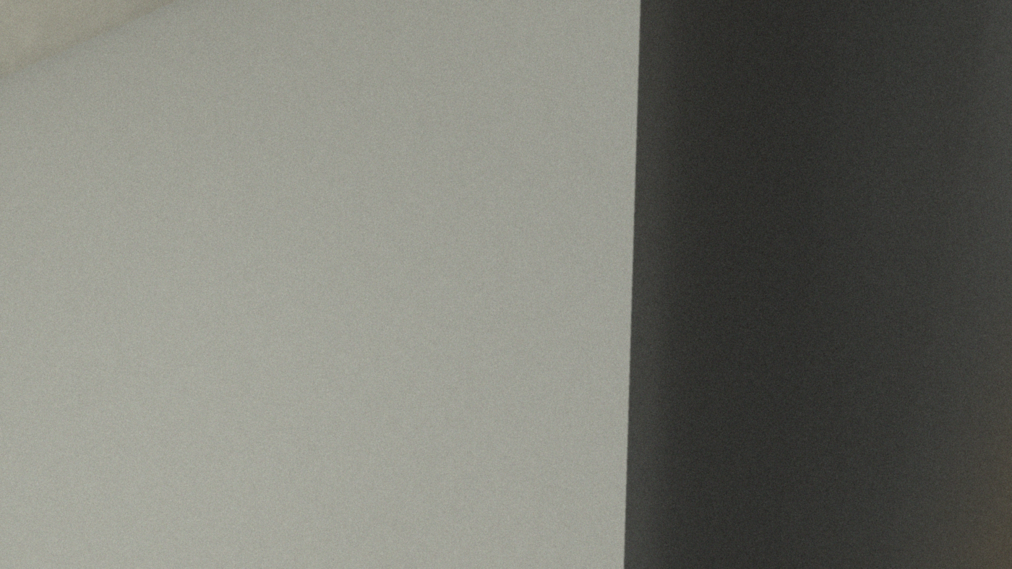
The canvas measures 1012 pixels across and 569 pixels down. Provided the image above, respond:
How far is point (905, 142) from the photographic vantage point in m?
0.130

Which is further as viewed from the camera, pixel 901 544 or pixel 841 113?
pixel 901 544

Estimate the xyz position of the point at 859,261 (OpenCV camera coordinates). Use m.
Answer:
(0.035, -0.002, 0.139)

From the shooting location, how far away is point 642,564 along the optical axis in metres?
0.191

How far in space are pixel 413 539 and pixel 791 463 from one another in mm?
1701

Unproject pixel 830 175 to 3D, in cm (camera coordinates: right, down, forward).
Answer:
(3.2, -1.1, 13.5)

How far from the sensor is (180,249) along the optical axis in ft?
7.717

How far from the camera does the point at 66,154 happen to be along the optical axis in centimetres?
259.9

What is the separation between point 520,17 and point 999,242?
302.4 centimetres

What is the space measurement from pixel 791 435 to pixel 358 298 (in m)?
2.109

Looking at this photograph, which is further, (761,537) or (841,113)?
(761,537)

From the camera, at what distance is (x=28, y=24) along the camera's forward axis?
2.847 meters

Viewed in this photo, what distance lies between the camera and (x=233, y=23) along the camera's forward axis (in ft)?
10.038

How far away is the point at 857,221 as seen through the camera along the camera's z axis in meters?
0.136

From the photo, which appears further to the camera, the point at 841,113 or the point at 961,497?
the point at 961,497

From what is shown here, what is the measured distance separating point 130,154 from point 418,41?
70.9 cm

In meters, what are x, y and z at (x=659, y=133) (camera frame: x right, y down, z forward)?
(0.017, -0.017, 0.154)

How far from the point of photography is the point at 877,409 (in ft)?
0.483

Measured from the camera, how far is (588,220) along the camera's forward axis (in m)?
2.438

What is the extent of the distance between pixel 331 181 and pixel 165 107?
44.6 centimetres

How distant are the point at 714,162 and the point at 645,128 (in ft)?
0.052
